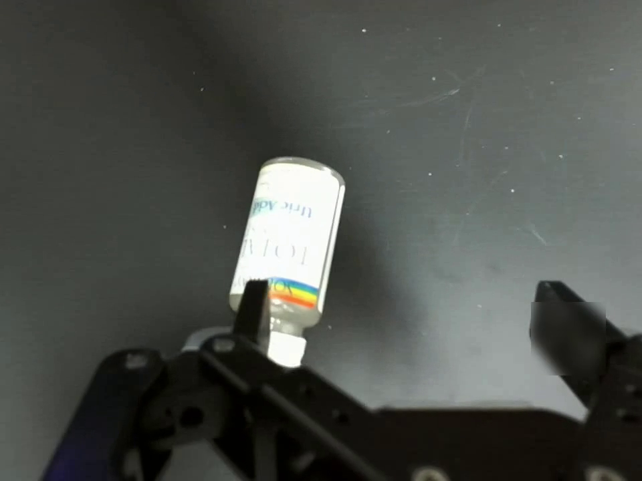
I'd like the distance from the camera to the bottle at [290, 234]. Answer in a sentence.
The distance from the camera to the bottle at [290, 234] is 24.7 centimeters.
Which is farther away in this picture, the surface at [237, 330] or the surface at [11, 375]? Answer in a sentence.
Of the surface at [237, 330] and the surface at [11, 375], the one with the larger depth is the surface at [11, 375].
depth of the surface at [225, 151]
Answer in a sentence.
The camera's distance to the surface at [225, 151] comes out to 30.8 centimeters.
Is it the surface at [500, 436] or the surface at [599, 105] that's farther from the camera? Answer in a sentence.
Between the surface at [500, 436] and the surface at [599, 105], the one lying at greater depth is the surface at [599, 105].
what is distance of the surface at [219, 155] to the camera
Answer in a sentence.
The distance between the lens and the surface at [219, 155] is 30.7 centimeters.
